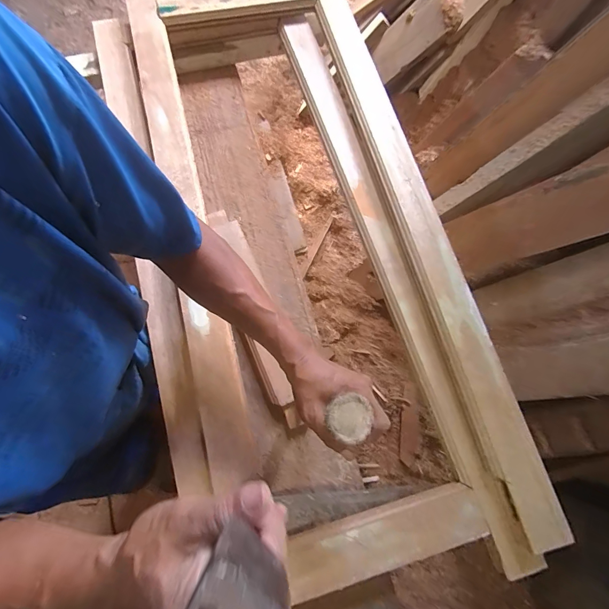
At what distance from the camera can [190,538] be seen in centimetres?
21.7

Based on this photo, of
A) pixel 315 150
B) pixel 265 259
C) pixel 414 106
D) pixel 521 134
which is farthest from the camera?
pixel 315 150

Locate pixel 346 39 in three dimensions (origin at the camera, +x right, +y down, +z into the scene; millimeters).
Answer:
(88, -588, 765)

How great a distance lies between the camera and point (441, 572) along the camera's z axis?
1023 mm

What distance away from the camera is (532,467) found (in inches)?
21.04

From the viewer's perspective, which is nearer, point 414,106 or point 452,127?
point 452,127

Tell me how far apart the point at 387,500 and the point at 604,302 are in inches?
22.37

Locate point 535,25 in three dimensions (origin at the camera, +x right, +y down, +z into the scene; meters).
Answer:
(0.609, -0.749, 0.970)

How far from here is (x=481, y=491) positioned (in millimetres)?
555

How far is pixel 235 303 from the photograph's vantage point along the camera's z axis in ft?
1.349

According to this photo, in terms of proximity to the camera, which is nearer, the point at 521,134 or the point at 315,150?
the point at 521,134

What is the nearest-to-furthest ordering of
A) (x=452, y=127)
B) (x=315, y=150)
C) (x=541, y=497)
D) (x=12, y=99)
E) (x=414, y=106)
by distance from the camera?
1. (x=12, y=99)
2. (x=541, y=497)
3. (x=452, y=127)
4. (x=414, y=106)
5. (x=315, y=150)

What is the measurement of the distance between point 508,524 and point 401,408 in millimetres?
515

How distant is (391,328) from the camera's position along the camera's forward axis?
1116mm

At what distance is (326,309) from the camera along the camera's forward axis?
3.895ft

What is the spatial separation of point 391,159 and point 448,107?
2.127 ft

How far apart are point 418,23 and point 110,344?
1366mm

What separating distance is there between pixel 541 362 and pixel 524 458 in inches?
13.25

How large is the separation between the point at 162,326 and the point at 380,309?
2.427 ft

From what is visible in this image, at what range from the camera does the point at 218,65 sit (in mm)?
811

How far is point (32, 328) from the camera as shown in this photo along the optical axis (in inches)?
10.06

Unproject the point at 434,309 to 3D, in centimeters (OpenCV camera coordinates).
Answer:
(21.3, 0.7, 60.0)
